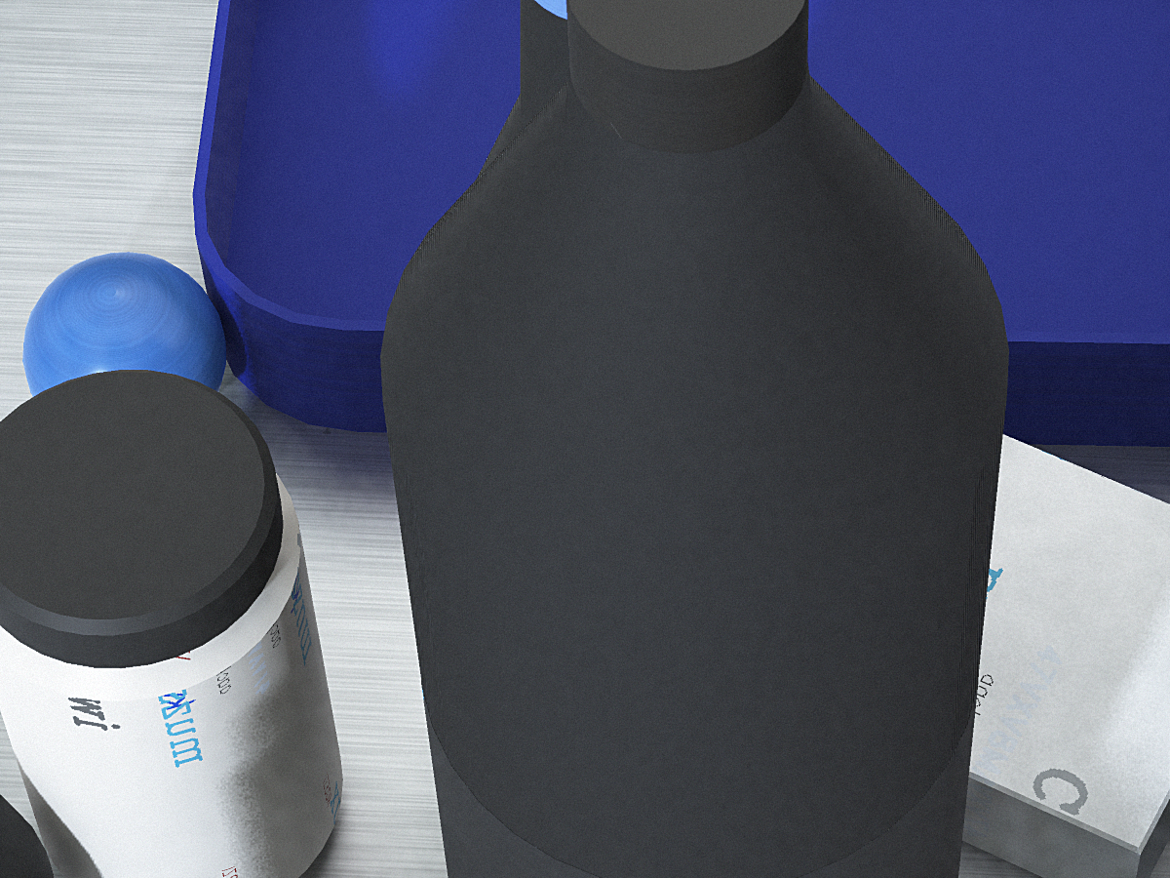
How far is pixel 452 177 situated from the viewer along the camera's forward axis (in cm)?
83.2

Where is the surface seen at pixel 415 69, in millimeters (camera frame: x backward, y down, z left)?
(-850, -85, 39)

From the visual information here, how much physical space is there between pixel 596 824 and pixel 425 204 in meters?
0.30

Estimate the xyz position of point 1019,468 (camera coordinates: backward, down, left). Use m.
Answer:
(-0.752, 0.006, -0.088)

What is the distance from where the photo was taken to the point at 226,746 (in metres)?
0.68

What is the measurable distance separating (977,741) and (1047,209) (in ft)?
0.50

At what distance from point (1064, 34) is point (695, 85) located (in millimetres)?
416

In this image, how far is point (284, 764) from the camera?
69.5 cm

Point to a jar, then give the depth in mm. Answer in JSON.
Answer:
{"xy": [160, 636], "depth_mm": 643}

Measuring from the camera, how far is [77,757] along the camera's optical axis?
2.210 ft

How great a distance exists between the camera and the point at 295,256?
82.1 cm

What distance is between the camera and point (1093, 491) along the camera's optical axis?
2.457ft

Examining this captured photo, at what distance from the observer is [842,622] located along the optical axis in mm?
503

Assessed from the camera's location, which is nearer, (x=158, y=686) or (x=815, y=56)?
(x=158, y=686)

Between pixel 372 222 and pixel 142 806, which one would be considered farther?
pixel 372 222

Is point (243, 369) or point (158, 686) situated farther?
point (243, 369)

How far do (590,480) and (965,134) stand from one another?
36.5 cm

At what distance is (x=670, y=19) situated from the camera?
0.45 m
